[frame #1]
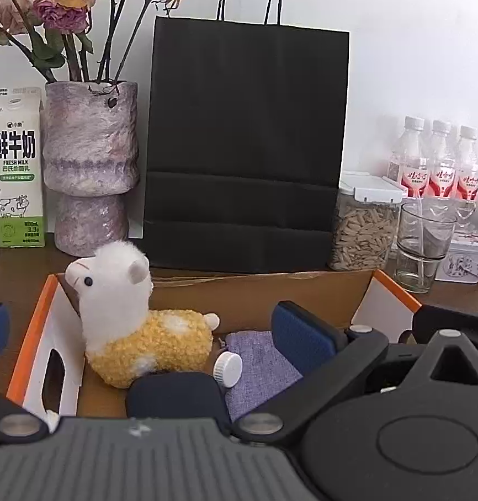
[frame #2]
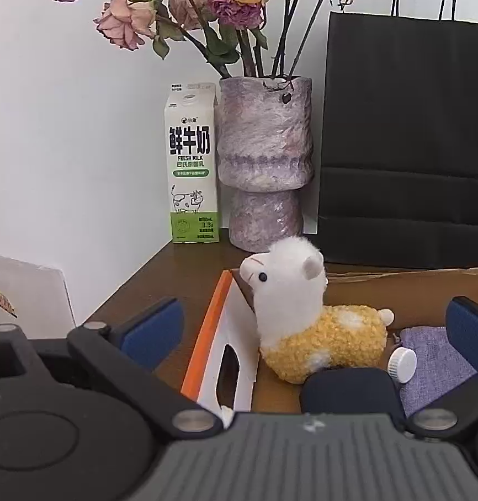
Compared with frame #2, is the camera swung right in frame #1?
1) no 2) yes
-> 2) yes
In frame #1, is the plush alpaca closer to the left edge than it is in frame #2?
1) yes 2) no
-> 1) yes
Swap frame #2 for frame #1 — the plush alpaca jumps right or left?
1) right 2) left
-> 2) left
